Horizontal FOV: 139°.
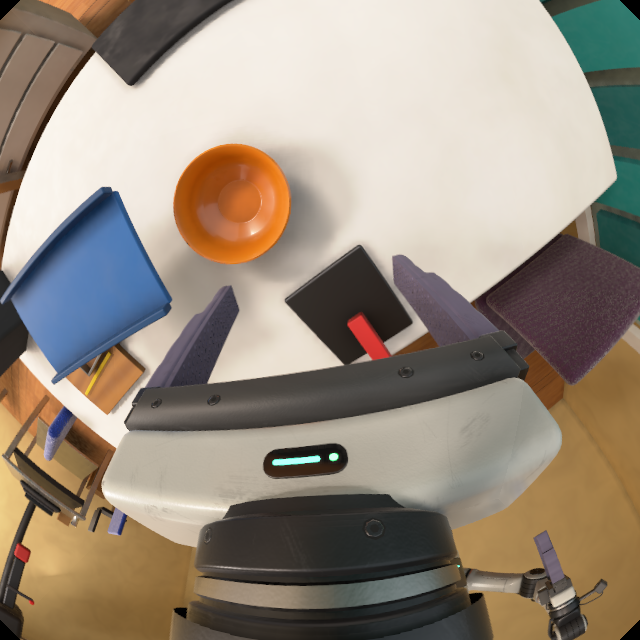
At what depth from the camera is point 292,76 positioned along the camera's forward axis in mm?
202

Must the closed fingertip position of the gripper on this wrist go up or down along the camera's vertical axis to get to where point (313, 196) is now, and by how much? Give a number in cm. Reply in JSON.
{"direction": "up", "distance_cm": 11.0}

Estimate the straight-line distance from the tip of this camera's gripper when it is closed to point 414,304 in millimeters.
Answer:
82

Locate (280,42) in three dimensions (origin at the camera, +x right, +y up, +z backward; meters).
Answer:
(-0.044, 0.312, -0.176)

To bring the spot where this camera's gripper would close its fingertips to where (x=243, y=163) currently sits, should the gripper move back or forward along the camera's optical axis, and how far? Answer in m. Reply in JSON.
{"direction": "forward", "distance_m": 0.032}

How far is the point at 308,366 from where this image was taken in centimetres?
39.5

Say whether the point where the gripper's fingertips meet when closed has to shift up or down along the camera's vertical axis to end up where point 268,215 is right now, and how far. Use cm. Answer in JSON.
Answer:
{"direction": "up", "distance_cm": 8.6}

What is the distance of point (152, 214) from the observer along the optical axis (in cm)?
27.0

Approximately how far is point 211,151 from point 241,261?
0.387ft

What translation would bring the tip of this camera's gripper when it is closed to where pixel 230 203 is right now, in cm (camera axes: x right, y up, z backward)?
(-9.6, 10.3, -6.2)

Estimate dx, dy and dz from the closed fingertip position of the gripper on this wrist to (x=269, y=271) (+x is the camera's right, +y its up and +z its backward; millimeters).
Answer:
(-57, 31, -113)

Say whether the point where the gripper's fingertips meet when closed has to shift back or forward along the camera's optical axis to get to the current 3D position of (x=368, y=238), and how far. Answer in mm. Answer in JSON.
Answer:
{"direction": "forward", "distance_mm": 97}

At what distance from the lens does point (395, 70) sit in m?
0.197

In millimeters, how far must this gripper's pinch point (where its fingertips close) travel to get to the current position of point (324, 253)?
117

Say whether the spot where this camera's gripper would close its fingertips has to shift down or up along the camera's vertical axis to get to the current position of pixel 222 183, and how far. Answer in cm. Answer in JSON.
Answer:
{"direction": "up", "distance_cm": 12.3}

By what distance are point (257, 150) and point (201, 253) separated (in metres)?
0.119

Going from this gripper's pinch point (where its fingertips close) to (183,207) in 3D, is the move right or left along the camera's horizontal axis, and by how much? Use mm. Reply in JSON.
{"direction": "left", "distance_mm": 139}

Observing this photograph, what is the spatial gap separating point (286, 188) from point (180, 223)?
0.117 meters

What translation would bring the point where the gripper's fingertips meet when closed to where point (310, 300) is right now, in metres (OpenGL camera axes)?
(-0.006, -0.005, -0.126)

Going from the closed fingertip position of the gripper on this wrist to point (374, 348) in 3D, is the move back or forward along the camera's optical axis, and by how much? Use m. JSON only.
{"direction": "forward", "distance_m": 0.120}
